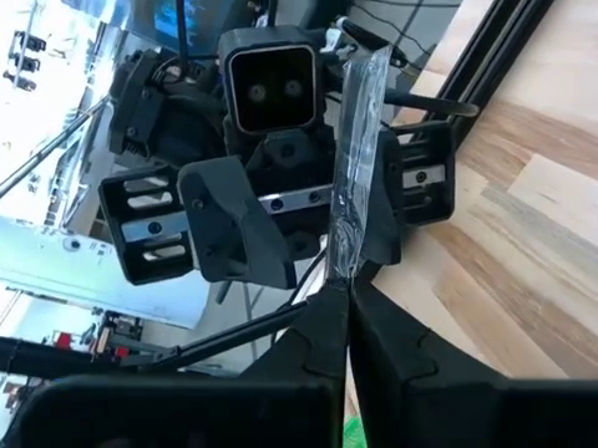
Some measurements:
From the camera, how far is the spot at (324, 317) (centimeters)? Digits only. 8
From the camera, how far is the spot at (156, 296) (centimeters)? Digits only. 437
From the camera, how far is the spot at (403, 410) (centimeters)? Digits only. 6
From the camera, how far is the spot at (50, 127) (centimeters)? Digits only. 413
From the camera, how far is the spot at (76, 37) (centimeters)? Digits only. 402
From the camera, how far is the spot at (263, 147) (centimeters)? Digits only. 21
